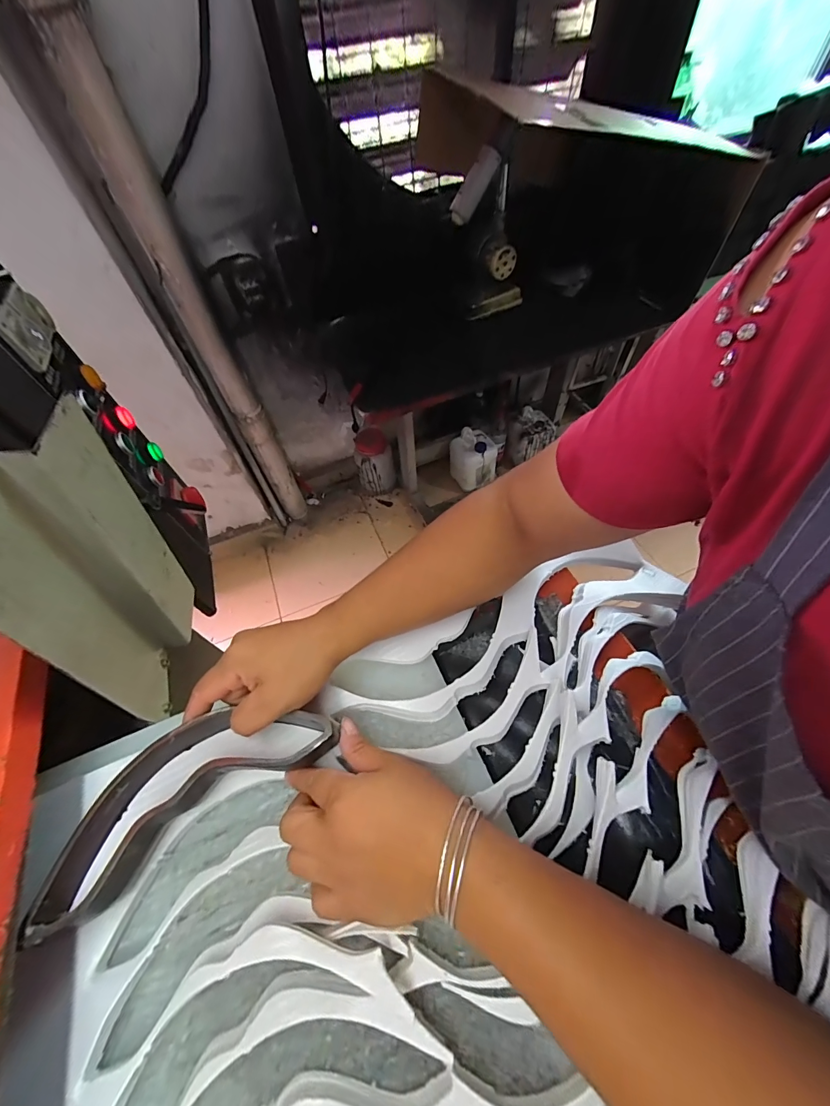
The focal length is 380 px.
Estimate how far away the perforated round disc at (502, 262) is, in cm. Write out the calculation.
Endpoints: (504, 243), (504, 281)
Physical span ≈ 12.6 cm
Span in the image = 281 - 243 = 38 px
Depth = focal length × physical span / span in the image = 380 × 12.6 / 38 = 126.0 cm
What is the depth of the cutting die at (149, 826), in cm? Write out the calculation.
Endpoints: (18, 941), (332, 720)
Physical span ≈ 28.3 cm
Span in the image = √((332 - 18)² + (941 - 720)²) = 384 px
Depth = focal length × physical span / span in the image = 380 × 28.3 / 384 = 28.0 cm
